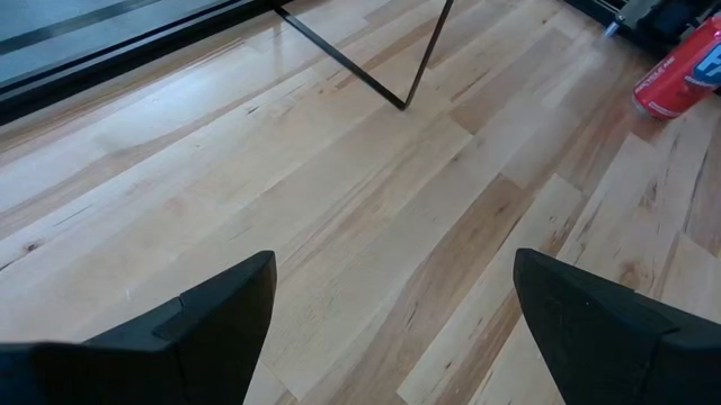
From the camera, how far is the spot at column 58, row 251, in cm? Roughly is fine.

25 centimetres or so.

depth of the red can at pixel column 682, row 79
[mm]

It's about 427 millimetres away.

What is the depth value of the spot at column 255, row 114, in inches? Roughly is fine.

The camera is 14 inches from the spot at column 255, row 114.

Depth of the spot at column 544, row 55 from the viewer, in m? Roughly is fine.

Approximately 0.49 metres.

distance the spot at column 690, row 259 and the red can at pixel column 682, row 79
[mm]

Somewhere around 220 millimetres.

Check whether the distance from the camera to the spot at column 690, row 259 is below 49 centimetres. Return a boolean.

true

